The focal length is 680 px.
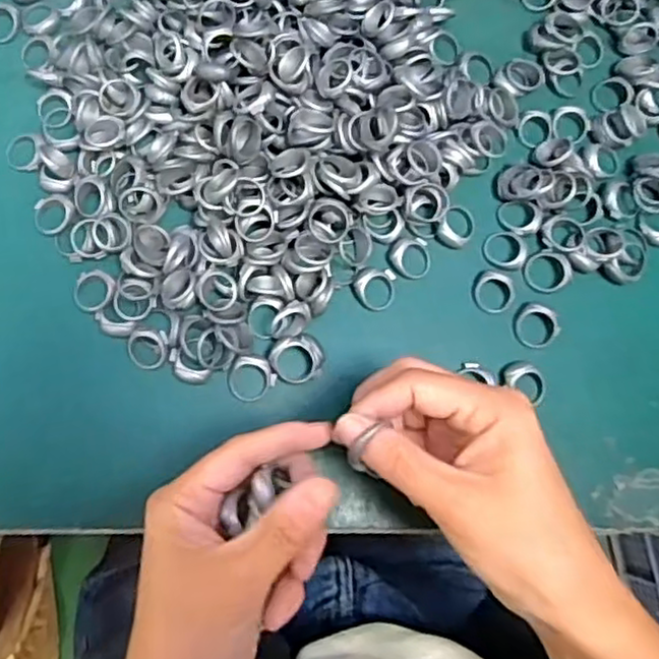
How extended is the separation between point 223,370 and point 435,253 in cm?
13.5

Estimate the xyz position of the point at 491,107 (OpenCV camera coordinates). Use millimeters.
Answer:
(93, -132, 397)

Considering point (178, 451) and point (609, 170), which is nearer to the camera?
point (178, 451)

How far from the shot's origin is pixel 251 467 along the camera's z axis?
302mm

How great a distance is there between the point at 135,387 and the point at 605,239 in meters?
0.274

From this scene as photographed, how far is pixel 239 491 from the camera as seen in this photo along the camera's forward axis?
30.5 cm

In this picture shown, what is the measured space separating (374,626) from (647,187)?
315mm

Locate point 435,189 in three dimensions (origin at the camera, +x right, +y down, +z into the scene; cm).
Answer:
(5.7, -8.0, 37.9)

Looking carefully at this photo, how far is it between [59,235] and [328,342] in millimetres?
156

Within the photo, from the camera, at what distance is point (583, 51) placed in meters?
0.431

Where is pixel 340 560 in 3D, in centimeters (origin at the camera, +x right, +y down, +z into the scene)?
(0.3, 14.7, 48.5)

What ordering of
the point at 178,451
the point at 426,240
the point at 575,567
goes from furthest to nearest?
the point at 426,240 → the point at 178,451 → the point at 575,567

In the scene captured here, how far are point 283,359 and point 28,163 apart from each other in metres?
0.179

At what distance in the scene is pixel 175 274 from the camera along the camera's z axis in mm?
349

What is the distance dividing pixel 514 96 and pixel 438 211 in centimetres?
9.3

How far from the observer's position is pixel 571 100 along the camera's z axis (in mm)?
419

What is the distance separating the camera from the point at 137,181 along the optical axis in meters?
0.347

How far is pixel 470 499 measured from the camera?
28.0 centimetres

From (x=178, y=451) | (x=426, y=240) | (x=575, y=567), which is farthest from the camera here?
(x=426, y=240)

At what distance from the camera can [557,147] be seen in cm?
40.6

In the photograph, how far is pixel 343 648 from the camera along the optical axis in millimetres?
445

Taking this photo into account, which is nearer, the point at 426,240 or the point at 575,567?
the point at 575,567
